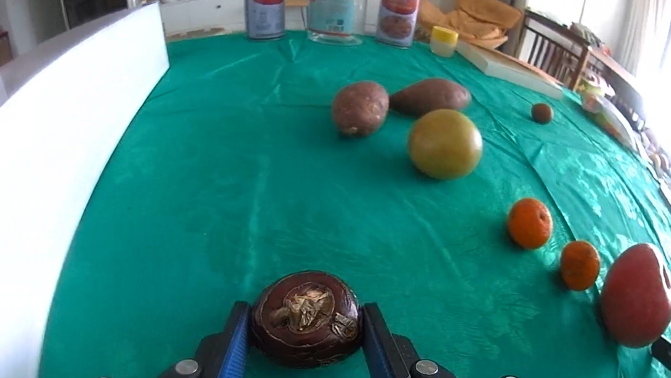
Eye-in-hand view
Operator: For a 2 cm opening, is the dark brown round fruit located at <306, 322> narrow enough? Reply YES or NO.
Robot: NO
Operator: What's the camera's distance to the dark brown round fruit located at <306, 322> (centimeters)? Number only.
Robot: 9.9
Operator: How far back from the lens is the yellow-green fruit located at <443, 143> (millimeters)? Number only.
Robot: 164
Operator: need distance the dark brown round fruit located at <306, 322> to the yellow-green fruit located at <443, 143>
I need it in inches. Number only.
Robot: 5.4
